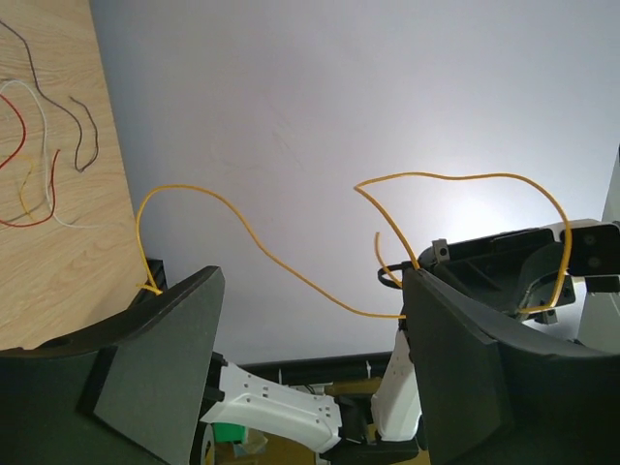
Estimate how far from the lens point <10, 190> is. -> Around 0.352 m.
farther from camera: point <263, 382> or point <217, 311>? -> Point <263, 382> is farther.
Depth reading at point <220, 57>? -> That's 0.620 m.
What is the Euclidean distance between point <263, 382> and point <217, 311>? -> It comes to 0.409 m.
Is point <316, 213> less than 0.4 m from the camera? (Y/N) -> N
